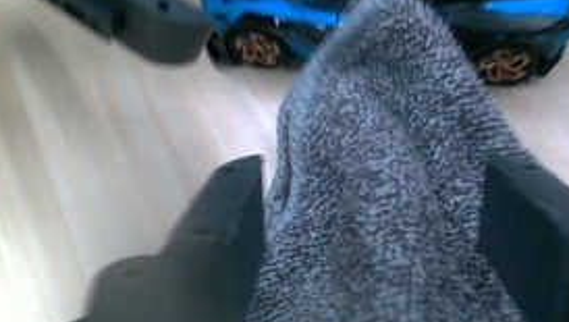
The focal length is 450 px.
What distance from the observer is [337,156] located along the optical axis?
13.0cm

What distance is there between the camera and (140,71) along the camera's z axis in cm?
19.5

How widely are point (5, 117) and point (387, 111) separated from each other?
159 millimetres

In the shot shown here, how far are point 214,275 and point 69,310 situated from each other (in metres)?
0.11

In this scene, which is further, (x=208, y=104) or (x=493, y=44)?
(x=208, y=104)

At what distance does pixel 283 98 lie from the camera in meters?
0.17

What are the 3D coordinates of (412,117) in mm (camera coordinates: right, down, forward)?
(38, -13, 132)

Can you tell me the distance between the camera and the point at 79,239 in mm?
164

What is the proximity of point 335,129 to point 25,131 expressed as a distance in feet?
0.43

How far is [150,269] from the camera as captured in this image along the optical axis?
0.07 meters

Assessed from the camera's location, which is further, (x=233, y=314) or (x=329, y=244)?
(x=329, y=244)

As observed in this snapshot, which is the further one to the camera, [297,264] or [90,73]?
[90,73]

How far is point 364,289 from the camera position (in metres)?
0.10

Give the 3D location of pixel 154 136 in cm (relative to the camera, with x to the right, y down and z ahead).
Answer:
(-4.9, -1.0, 17.8)

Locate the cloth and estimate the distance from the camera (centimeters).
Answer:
(383, 256), 10.2 centimeters

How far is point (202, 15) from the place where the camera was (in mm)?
109

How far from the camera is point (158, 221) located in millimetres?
160
